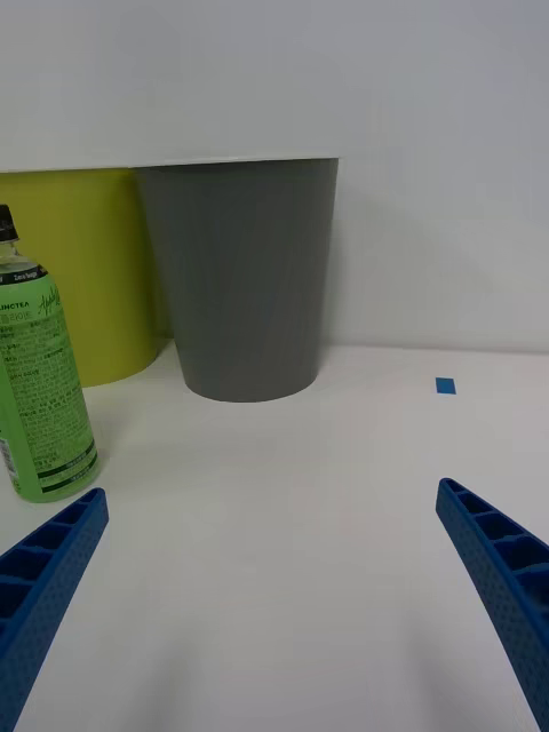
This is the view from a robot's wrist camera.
The range from the camera to the spot at pixel <527, 420> is 0.416m.
The picture puts the spot at pixel <70, 320> at a depth of 0.467m.
For the spot at pixel <323, 461> versus the spot at pixel <230, 650>, the deeper object is the spot at pixel <323, 461>.
Of the pair the spot at pixel <197, 53> and the spot at pixel <440, 462>, the one farther out is the spot at pixel <197, 53>.
